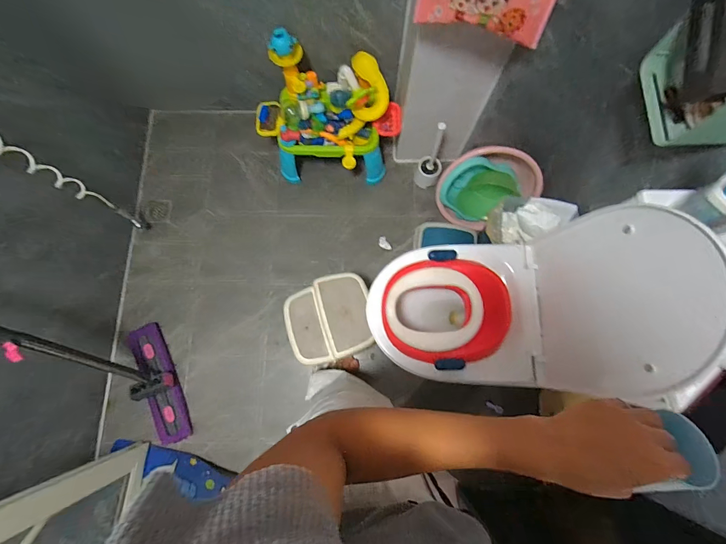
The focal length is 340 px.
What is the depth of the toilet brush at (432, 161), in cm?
127.5
